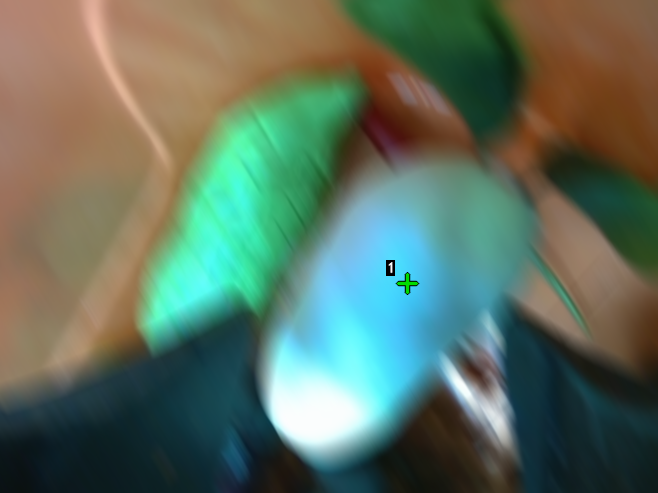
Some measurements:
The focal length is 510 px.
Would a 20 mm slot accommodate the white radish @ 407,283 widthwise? No.
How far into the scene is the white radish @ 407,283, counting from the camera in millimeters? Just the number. 139
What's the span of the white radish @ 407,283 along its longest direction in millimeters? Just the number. 108
